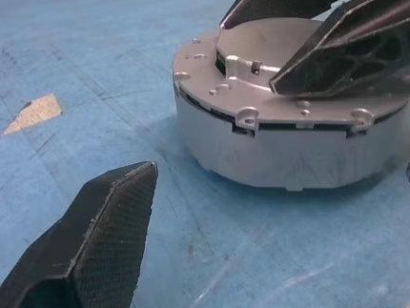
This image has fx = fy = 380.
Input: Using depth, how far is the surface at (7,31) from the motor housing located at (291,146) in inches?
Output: 10 inches.
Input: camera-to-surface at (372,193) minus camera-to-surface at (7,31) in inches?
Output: -6 inches.
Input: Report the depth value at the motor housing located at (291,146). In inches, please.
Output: 5 inches.
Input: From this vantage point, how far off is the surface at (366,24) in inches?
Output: 4 inches.
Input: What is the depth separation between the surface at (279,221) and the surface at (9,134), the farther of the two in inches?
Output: 2 inches.
